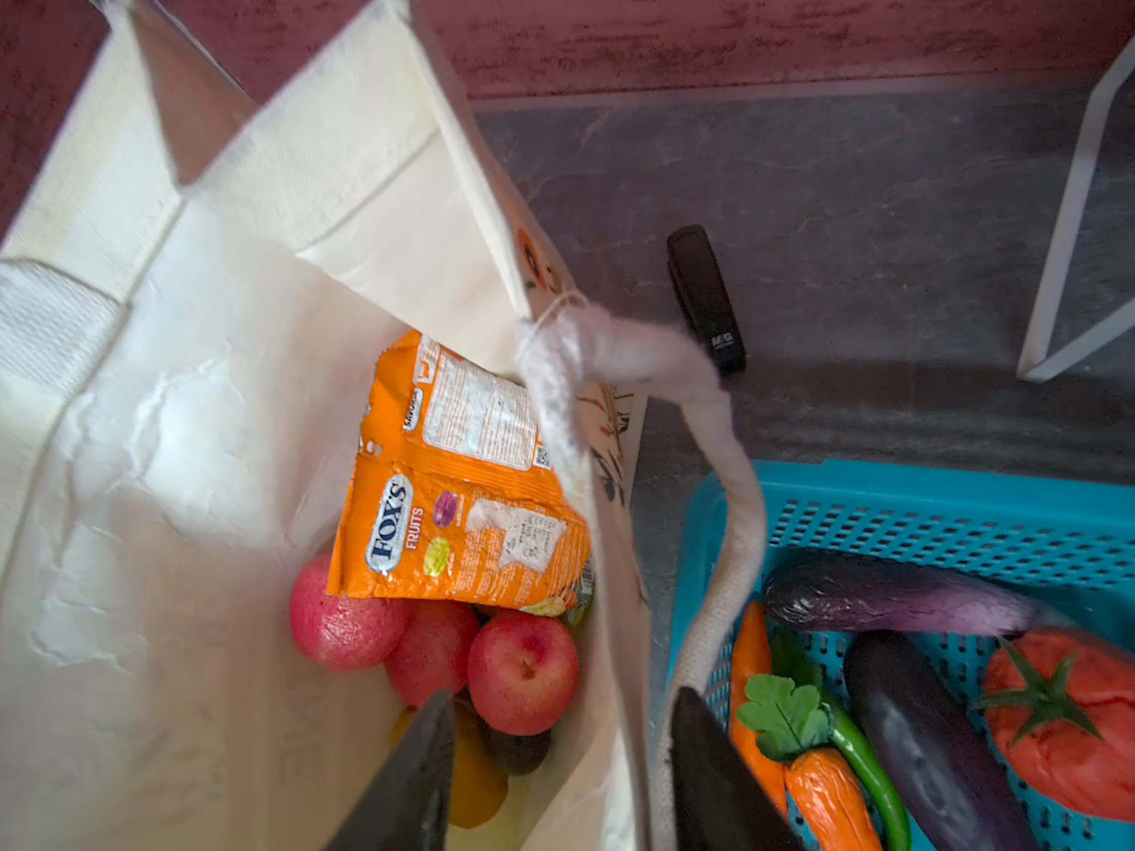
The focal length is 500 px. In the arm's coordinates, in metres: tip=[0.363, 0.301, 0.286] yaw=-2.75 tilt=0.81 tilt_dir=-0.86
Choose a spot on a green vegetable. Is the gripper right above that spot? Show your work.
Green vegetable: at (888, 804)
Going straight down, the gripper lands at: (672, 632)
Error right in the image ≈ 0.111 m
Error up in the image ≈ -0.080 m
Image right, in the arm's axes = (cos(yaw), sin(yaw)) = (cos(-2.75), sin(-2.75)) = (-0.924, -0.382)
Image up, in the arm's axes = (-sin(yaw), cos(yaw)) = (0.382, -0.924)
Move = error right × image right + error up × image up = 0.111 × (-0.924, -0.382) + (-0.080) × (0.382, -0.924) = (-0.133, 0.032) m
Target = tip + move = (0.363, 0.301) + (-0.133, 0.032) = (0.230, 0.333) m
Length of the move = √((-0.133)² + 0.032²) = 0.137 m
Lined up (within 0.02 m)? 0.137 ≥ 0.02, so no
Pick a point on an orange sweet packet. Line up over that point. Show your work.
Orange sweet packet: at (461, 524)
Going straight down, the gripper lands at: (672, 632)
Error right in the image ≈ -0.083 m
Error up in the image ≈ 0.053 m
Image right, in the arm's axes = (cos(yaw), sin(yaw)) = (cos(-2.75), sin(-2.75)) = (-0.924, -0.382)
Image up, in the arm's axes = (-sin(yaw), cos(yaw)) = (0.382, -0.924)
Move = error right × image right + error up × image up = -0.083 × (-0.924, -0.382) + 0.053 × (0.382, -0.924) = (0.097, -0.017) m
Target = tip + move = (0.363, 0.301) + (0.097, -0.017) = (0.460, 0.284) m
Length of the move = √(0.097² + (-0.017)²) = 0.098 m
Lined up before moving (within 0.02 m)? 0.098 ≥ 0.02, so no
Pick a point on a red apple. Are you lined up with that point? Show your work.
Red apple: at (526, 655)
Going straight down, the gripper lands at: (672, 632)
Error right in the image ≈ -0.066 m
Error up in the image ≈ -0.006 m
Image right, in the arm's axes = (cos(yaw), sin(yaw)) = (cos(-2.75), sin(-2.75)) = (-0.924, -0.382)
Image up, in the arm's axes = (-sin(yaw), cos(yaw)) = (0.382, -0.924)
Move = error right × image right + error up × image up = -0.066 × (-0.924, -0.382) + (-0.006) × (0.382, -0.924) = (0.059, 0.031) m
Target = tip + move = (0.363, 0.301) + (0.059, 0.031) = (0.422, 0.332) m
Length of the move = √(0.059² + 0.031²) = 0.067 m
Lined up (within 0.02 m)? 0.067 ≥ 0.02, so no
